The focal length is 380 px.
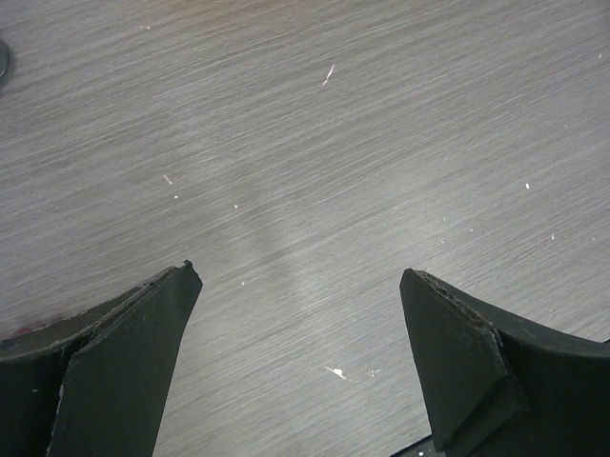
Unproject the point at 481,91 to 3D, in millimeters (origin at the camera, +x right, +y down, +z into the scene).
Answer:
(186, -146, 392)

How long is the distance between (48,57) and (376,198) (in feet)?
1.09

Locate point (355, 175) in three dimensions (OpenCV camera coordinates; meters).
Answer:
(0.050, -0.054, 0.371)

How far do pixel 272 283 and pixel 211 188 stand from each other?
10.6cm

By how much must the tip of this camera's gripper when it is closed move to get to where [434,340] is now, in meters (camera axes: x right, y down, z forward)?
(0.043, 0.016, -0.035)

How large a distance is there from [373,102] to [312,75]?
6.6 cm

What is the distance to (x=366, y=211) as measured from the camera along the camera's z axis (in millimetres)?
371

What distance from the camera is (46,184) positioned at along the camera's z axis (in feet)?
1.09

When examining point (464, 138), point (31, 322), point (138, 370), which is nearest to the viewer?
point (138, 370)

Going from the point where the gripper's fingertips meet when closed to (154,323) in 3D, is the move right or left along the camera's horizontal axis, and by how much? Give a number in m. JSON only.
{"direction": "left", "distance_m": 0.042}

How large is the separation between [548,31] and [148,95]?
426 millimetres

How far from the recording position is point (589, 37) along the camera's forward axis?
0.41 metres

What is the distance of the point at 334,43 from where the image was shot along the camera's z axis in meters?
0.37

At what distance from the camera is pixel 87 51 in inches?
13.40

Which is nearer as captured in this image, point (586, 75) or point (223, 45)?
point (223, 45)

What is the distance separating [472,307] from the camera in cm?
10.0

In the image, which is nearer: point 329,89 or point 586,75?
point 329,89

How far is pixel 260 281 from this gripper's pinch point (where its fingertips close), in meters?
0.21

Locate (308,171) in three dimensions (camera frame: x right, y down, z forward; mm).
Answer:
(2, -57, 365)

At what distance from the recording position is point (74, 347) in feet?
0.24

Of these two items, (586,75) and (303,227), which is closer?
(303,227)

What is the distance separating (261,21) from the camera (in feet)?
1.19

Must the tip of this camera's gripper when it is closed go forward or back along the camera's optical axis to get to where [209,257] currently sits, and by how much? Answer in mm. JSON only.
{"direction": "forward", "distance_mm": 201}

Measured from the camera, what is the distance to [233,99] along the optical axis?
357mm

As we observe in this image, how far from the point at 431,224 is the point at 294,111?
6.99 inches

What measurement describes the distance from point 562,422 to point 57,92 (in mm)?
415

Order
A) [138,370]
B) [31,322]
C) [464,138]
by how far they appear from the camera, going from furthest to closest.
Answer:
[464,138]
[31,322]
[138,370]
